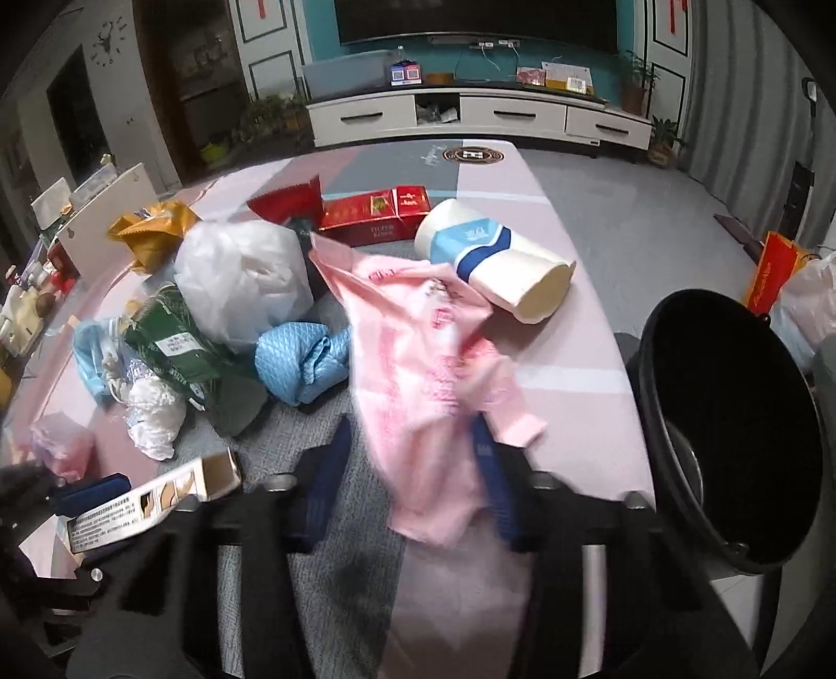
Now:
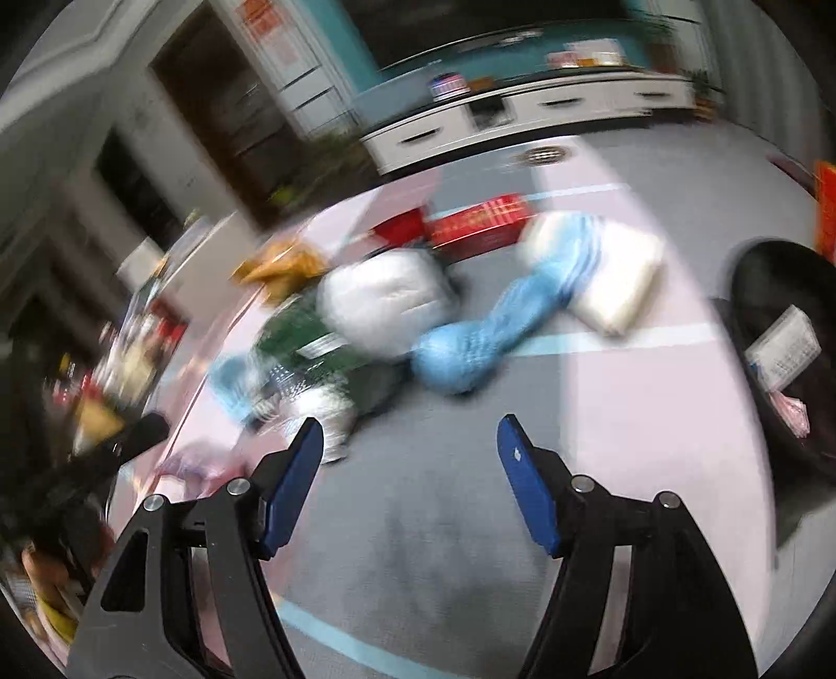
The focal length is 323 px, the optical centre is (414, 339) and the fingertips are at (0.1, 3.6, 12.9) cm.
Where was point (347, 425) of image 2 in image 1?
[175, 422]
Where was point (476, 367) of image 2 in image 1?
[318, 379]
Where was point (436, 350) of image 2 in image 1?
[275, 350]
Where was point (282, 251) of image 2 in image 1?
[159, 211]
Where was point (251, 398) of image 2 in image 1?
[105, 373]
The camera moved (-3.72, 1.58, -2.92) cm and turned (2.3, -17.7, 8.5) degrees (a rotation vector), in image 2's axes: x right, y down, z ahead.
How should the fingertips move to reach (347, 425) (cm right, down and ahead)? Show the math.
In image 1: (175, 422)
Lens distortion: too large to triangulate
Depth ≈ 20.8 cm
Right of the camera ≈ -4.5 cm
Down from the camera ≈ 5.8 cm
From the fingertips = (right, down, depth) − fingertips = (-4.5, 5.8, 20.8) − (0.1, 3.6, 12.9) = (-4.6, 2.2, 7.9) cm
If I closed now, would that point be between the fingertips? no
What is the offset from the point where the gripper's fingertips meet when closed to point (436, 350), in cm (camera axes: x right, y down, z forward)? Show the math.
In image 1: (275, 350)
Lens distortion: too large to triangulate
Depth ≈ 18.1 cm
Right of the camera = (x − centre x) × depth ÷ focal length = (436 − 414) × 18.1 ÷ 323 = 1.2 cm
Down from the camera = (y − centre y) × depth ÷ focal length = (350 − 339) × 18.1 ÷ 323 = 0.6 cm
From the fingertips = (right, down, depth) − fingertips = (1.2, 0.6, 18.1) − (0.1, 3.6, 12.9) = (1.1, -3.0, 5.2) cm
If I closed now, would that point be between the fingertips? no
